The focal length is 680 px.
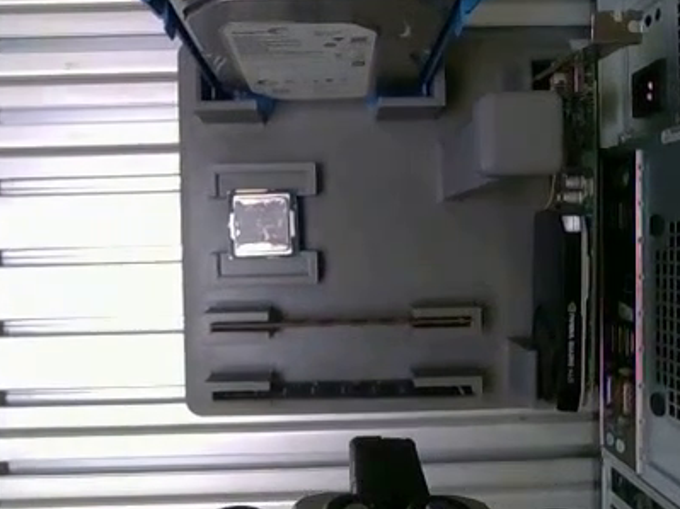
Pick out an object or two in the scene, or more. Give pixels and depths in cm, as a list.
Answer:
- expansion card (566, 329): 29.8 cm
- ram (345, 383): 36.6 cm
- grey holder (489, 263): 36.8 cm

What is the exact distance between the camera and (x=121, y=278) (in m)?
0.37

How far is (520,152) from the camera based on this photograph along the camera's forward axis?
9.13 inches

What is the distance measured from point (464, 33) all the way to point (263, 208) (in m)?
0.15

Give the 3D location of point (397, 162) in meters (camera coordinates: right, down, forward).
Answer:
(0.031, -0.050, 0.366)

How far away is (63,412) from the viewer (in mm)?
374

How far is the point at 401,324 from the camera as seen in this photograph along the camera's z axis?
36.6cm

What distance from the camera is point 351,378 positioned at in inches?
14.45

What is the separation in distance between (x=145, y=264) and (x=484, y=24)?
23.1 centimetres

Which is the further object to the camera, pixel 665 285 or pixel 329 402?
pixel 329 402

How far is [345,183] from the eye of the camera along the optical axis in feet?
1.20

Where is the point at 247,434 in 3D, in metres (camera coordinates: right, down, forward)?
(-0.051, 0.101, 0.375)

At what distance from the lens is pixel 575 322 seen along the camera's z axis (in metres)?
0.30

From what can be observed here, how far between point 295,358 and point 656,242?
0.19 m

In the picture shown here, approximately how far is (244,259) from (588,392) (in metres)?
0.18

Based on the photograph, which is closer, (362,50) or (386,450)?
(386,450)

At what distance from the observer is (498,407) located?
371 millimetres
